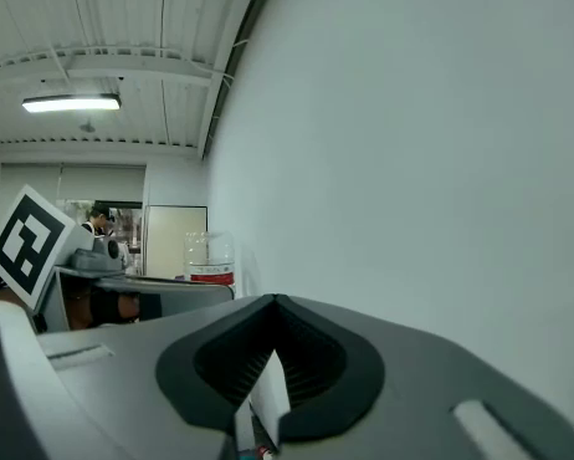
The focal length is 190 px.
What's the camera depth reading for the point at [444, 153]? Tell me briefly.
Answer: 192 mm or so.
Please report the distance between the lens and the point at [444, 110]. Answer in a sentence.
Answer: That's 177 mm.
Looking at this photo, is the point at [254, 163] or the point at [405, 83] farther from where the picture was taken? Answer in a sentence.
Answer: The point at [254, 163] is farther.
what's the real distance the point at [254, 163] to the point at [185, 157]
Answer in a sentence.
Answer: My estimate is 3149 mm.
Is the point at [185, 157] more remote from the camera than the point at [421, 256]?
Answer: yes
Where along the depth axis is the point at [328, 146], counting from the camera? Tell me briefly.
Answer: 390 mm or so.
